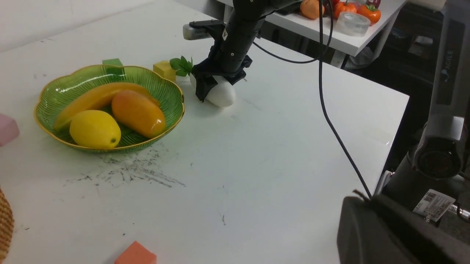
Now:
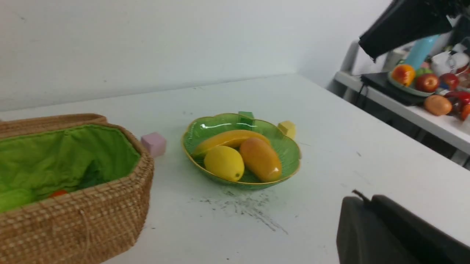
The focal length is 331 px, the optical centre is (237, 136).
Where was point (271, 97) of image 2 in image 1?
[142, 33]
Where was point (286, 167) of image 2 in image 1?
[171, 114]
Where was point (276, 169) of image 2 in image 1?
[158, 121]
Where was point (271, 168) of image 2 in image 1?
[153, 121]
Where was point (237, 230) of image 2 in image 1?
[128, 200]
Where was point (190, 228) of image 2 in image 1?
[70, 216]
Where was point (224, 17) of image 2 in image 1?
out of view
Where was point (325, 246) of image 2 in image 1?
[223, 185]
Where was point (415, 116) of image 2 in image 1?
[292, 24]
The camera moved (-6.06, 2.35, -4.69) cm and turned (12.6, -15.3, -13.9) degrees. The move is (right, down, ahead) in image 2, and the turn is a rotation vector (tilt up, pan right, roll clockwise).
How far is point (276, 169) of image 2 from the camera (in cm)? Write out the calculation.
Match in image 1: (158, 121)
Lens distortion: small
Corrected for the turn = (158, 121) rotated by (-12.6, 15.3, 13.9) degrees = (244, 186)
Disparity in x = 244 - 276 = -32 px
Pixels from centre = 244 - 237 = 7 px
Depth = (focal length * move right - pixels from centre * move ahead) / disparity = (331 * (-6.06) - 7 * (-4.69)) / (-32) = (-2005.86 - (-32.83)) / (-32) = -1973.03 / (-32) = 61.7 cm
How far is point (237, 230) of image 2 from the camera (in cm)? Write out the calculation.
Match in image 1: (128, 200)
Lens distortion: small
Corrected for the turn = (128, 200) rotated by (-12.6, 15.3, 13.9) degrees = (195, 255)
Disparity in x = 195 - 237 = -42 px
Pixels from centre = 195 - 237 = -42 px
Depth = (focal length * move right - pixels from centre * move ahead) / disparity = (331 * (-6.06) - (-42) * (-4.69)) / (-42) = (-2005.86 - 196.98) / (-42) = -2202.84 / (-42) = 52.4 cm
